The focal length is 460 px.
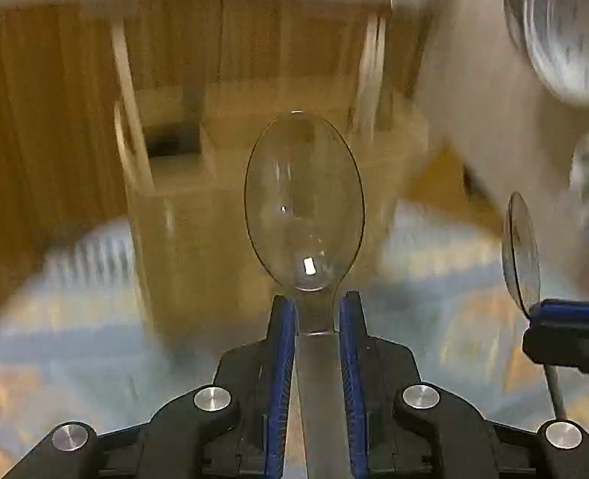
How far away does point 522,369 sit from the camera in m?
0.337

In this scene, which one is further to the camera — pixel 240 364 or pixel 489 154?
pixel 489 154

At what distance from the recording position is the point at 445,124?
3.506 ft

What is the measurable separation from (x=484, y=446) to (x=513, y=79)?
2.951ft

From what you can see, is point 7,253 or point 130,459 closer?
point 130,459

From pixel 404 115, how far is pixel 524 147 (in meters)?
0.617

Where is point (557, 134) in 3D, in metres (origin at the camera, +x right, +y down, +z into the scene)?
(0.463, -0.177, 0.706)

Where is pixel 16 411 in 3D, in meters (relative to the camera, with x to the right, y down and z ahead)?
(-0.185, 0.118, 0.252)

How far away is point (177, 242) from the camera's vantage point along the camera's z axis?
256 mm

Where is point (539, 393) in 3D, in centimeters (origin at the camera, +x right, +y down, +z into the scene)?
(19.4, 12.8, 32.1)

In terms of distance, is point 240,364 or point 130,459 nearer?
point 130,459

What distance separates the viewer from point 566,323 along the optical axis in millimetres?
149

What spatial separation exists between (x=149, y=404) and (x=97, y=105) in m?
0.931

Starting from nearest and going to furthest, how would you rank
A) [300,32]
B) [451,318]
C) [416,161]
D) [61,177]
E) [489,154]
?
1. [416,161]
2. [451,318]
3. [489,154]
4. [300,32]
5. [61,177]

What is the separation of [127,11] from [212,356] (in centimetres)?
85.2

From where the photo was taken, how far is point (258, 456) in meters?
0.073

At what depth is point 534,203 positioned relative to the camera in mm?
787

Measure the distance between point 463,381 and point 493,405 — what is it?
0.102ft

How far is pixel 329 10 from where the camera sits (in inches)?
38.38

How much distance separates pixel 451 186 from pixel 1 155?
3.435 ft

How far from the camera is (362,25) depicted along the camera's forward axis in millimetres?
1017

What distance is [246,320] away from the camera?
13.07 inches

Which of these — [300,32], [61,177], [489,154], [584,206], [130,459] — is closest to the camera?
[130,459]
